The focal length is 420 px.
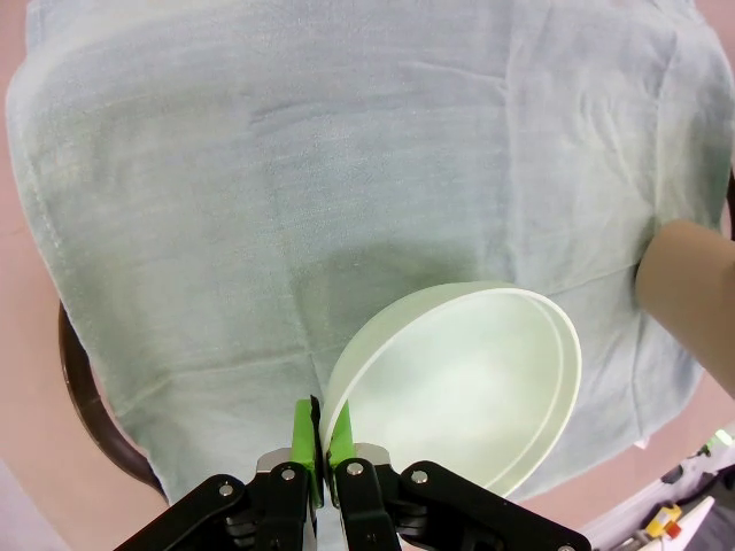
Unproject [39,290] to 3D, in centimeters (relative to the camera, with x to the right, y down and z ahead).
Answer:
(-15.1, 0.4, 15.7)

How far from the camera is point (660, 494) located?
693 mm

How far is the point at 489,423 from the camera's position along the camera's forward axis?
0.169 m

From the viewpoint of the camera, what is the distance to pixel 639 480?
0.343m

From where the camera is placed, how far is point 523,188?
19.0cm

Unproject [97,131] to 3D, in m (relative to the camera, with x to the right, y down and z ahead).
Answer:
(-0.105, -0.061, 0.137)

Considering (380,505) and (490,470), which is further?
(490,470)

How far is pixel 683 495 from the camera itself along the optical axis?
75.4 cm

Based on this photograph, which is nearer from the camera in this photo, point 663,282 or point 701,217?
point 663,282

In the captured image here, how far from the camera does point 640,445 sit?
0.311 m

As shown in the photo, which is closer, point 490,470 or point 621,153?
point 490,470

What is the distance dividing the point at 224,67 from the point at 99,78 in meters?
0.050

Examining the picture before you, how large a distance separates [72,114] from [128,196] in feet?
0.141

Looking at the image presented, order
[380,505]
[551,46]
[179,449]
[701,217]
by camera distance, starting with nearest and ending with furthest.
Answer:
[380,505]
[551,46]
[179,449]
[701,217]

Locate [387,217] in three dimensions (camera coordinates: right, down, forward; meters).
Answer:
(0.013, -0.029, 0.180)

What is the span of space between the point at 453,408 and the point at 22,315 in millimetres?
209

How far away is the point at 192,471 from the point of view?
0.627 feet

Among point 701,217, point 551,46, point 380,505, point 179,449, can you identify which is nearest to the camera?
point 380,505

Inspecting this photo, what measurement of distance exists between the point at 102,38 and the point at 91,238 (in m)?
0.081

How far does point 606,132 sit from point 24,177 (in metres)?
0.285

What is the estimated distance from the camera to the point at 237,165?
0.160m

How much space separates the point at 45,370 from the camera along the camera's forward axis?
0.169m

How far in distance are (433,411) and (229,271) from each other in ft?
0.345
